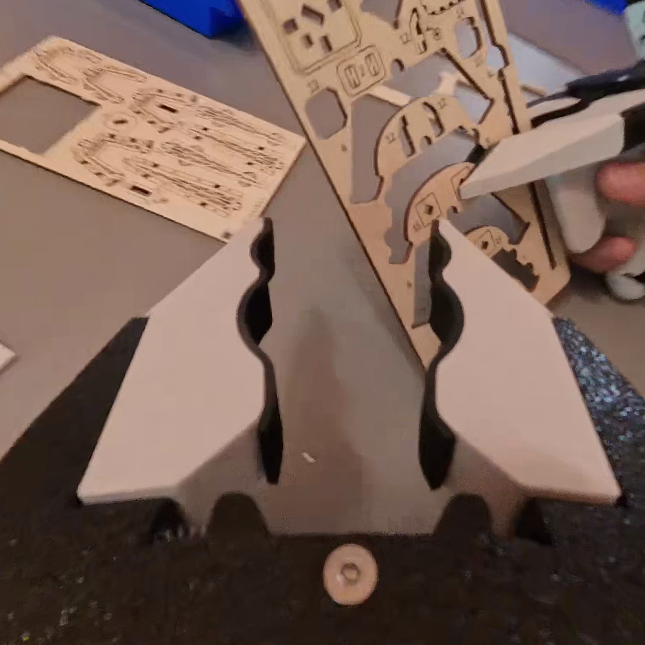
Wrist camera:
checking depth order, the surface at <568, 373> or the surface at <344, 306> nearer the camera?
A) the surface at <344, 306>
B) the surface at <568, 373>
B
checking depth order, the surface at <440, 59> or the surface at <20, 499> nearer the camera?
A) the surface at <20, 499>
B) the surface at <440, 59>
A
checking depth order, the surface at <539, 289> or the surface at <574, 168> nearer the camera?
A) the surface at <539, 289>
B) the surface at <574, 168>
B
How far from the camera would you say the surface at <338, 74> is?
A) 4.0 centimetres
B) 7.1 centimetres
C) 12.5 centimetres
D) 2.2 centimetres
C
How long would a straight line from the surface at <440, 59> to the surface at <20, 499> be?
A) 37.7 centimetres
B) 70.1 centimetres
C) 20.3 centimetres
A
